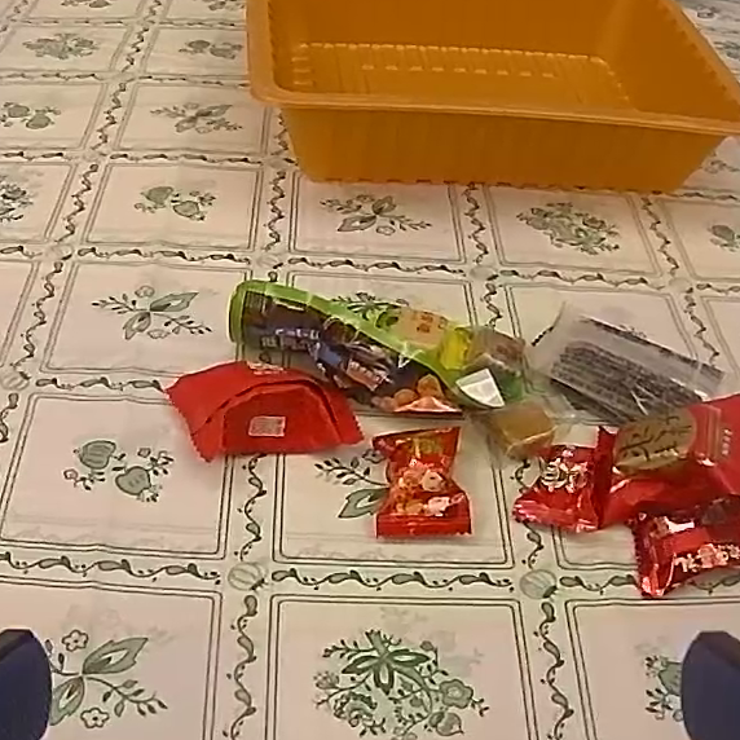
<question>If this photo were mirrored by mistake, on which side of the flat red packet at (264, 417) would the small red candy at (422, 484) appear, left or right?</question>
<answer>left</answer>
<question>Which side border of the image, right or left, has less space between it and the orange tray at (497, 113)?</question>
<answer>right</answer>
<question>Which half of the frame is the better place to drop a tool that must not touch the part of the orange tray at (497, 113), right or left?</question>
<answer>left</answer>
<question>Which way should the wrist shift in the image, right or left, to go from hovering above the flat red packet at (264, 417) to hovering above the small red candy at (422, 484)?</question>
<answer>right</answer>
